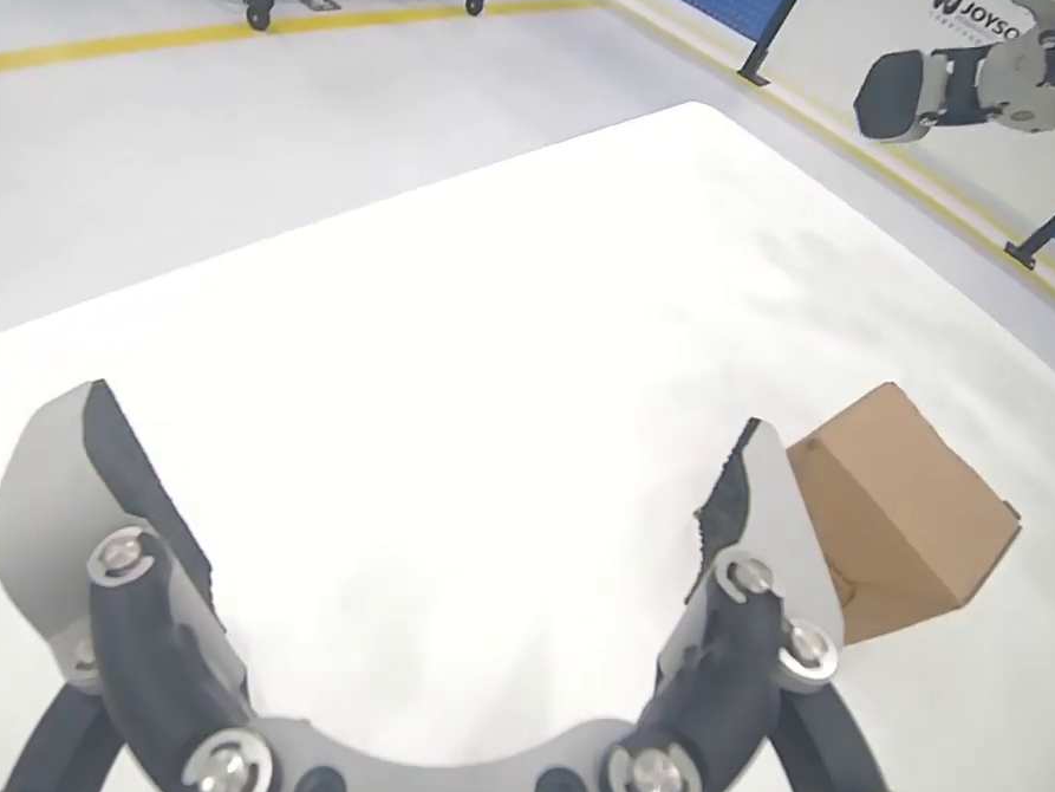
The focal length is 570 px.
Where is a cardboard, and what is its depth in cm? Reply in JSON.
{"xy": [911, 528], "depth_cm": 21.0}
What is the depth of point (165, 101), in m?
1.42
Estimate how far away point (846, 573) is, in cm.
22.8
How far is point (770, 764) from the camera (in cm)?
22.0
